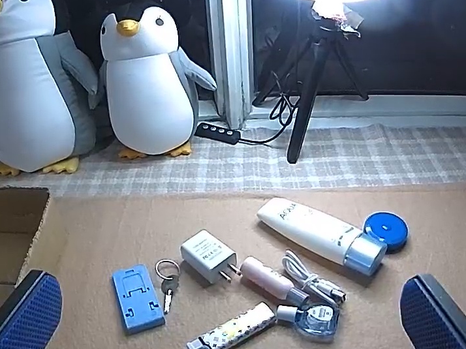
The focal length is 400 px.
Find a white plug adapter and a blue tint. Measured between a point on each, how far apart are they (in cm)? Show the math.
White plug adapter: pixel (205, 257), depth ≈ 38.9 cm
Blue tint: pixel (318, 322), depth ≈ 32.7 cm
Difference in the image plane ≈ 11.2 cm
Depth difference = 38.9 - 32.7 = 6.2 cm
Distance = √(difference in the image plane² + depth difference²) = √(11.2² + 6.2²) = 12.8 cm
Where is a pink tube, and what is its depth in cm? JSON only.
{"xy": [265, 276], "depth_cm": 37.1}
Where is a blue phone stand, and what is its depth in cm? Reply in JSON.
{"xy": [133, 301], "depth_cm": 36.6}
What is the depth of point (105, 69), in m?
0.534
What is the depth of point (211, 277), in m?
0.382
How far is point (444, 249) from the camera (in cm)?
39.7
